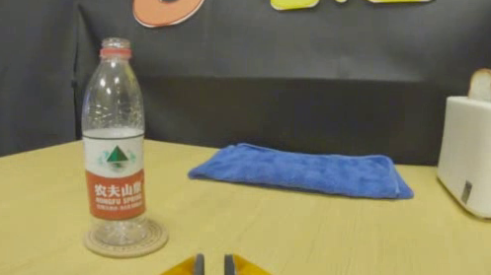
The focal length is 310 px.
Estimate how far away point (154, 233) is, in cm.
32.0
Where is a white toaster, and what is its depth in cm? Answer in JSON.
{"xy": [480, 126], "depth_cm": 29.8}
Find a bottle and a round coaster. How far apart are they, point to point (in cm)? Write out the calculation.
Bottle: pixel (112, 97), depth ≈ 27.0 cm
Round coaster: pixel (156, 235), depth ≈ 31.6 cm
Gap in the image plane ≈ 16.7 cm
Depth gap = 31.6 − 27.0 = 4.6 cm
Total distance = √(gap in the image plane² + depth gap²) = √(16.7² + 4.6²) = 17.3 cm
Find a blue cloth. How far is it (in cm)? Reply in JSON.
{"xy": [349, 175], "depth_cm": 47.4}
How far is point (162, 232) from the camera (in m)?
0.324
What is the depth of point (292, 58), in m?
0.640
